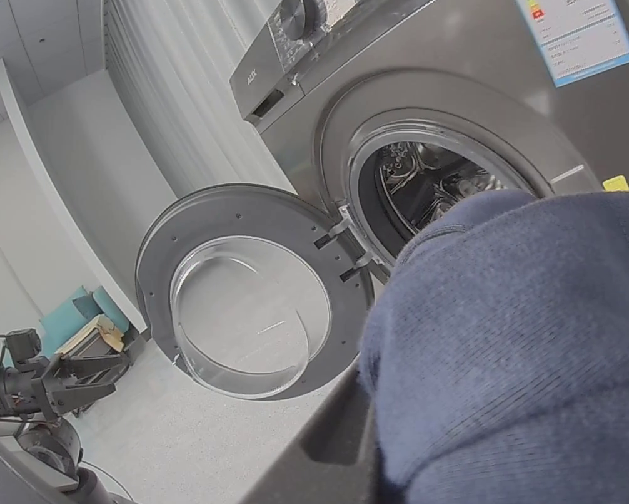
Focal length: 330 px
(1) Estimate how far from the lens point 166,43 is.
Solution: 1.83 meters
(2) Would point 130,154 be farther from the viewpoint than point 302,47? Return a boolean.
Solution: true
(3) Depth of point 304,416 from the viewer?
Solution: 1.01 meters
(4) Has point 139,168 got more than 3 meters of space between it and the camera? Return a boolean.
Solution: true
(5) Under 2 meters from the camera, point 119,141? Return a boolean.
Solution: false
